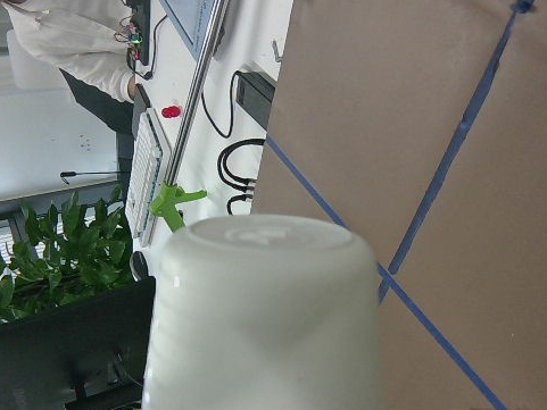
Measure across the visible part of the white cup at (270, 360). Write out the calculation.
True span ≈ 6.0 cm
Edge pixels: (148, 360), (379, 360)
Span in pixels = 379 - 148 = 231 px
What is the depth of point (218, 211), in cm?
99.5
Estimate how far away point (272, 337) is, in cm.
12.0
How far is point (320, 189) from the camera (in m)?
0.56
